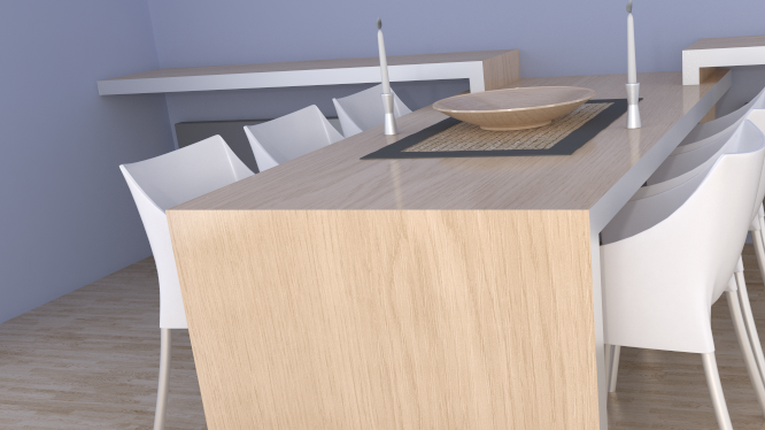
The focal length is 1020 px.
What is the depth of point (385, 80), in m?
3.074
